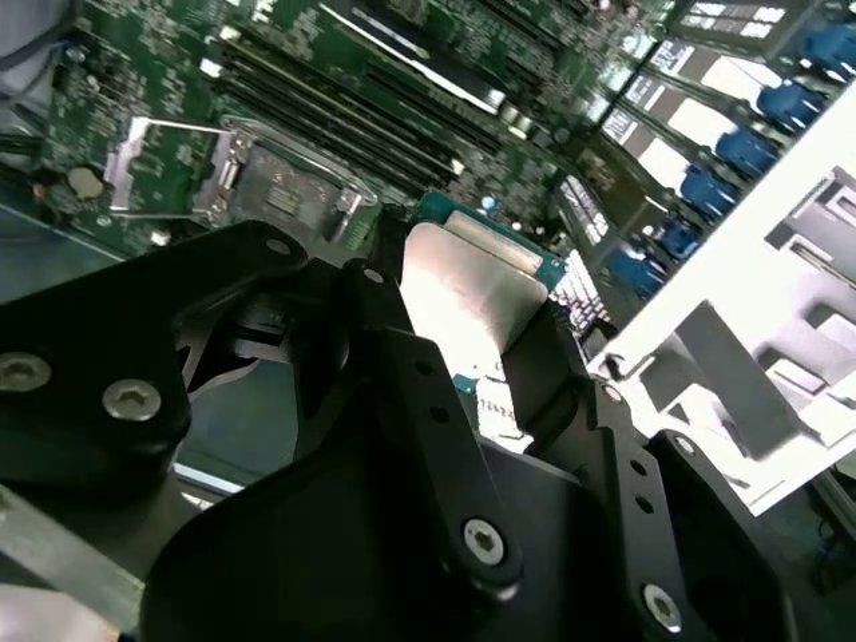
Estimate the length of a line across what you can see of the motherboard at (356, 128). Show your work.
True size ≈ 32.2 cm
Opposite edges: (47, 128), (583, 128)
Apparent size = 583 - 47 = 536 px
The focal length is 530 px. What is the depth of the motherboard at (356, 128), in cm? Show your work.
Distance from the camera = focal length * true size / apparent size = 530 * 32.2 / 536 = 31.8 cm
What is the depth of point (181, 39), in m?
0.290
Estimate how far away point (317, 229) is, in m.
0.347
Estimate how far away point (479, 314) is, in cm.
14.9
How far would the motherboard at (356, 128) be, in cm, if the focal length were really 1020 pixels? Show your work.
Distance from the camera = focal length * true size / apparent size = 1020 * 32.2 / 536 = 61.3 cm
